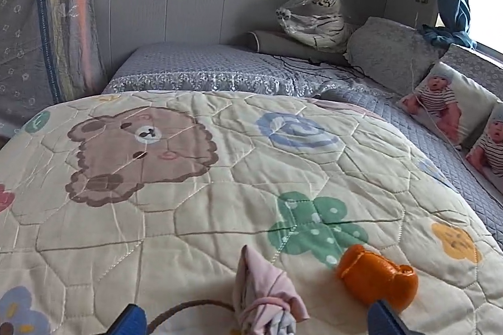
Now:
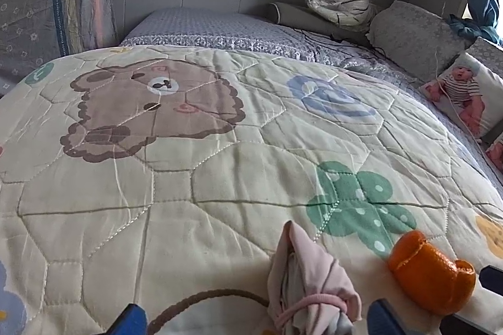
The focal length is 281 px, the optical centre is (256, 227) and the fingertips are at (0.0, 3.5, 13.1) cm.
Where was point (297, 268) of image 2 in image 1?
[251, 280]
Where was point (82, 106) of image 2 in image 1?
[80, 155]
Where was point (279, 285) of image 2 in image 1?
[240, 294]
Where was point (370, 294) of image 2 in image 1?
[320, 299]
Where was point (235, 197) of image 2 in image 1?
[208, 229]
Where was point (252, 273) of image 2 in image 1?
[222, 287]
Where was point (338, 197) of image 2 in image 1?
[296, 221]
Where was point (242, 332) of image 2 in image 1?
[215, 331]
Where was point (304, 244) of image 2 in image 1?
[255, 262]
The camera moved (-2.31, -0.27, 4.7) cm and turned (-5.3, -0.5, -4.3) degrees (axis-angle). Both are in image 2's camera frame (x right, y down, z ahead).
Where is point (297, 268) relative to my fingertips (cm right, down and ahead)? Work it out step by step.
In image 1: (251, 280)
Lens distortion: small
Without the rotation = (251, 280) rotated by (5.3, 0.5, 4.3) degrees = (251, 253)
Shift in x = 251 - 297 = -46 px
Pixels from centre = 251 - 256 = -5 px
Depth = (focal length * move right - pixels from centre * move ahead) / shift = (281 * (-2.31) - (-5) * 4.7) / (-46) = (-649.11 - (-23.5)) / (-46) = -625.61 / (-46) = 13.6 cm
Right of the camera = (x - centre x) * depth / focal length = (297 - 256) * 13.6 / 281 = 2.0 cm
Down from the camera = (y - centre y) * depth / focal length = (268 - 227) * 13.6 / 281 = 2.0 cm
Offset = (right, down, depth) - fingertips = (2.0, 2.0, 13.6) - (0.0, 3.5, 13.1) = (2.0, -1.5, 0.5) cm
Between the fingers? maybe
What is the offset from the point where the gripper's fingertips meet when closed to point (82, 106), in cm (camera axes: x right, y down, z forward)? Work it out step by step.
In image 1: (80, 155)
Lens distortion: too large to triangulate
Depth ~ 23.4 cm
Right of the camera ~ -18.5 cm
Down from the camera ~ -12.9 cm
Offset = (right, down, depth) - fingertips = (-18.5, -12.9, 23.4) - (0.0, 3.5, 13.1) = (-18.5, -16.4, 10.3) cm
Between the fingers? no
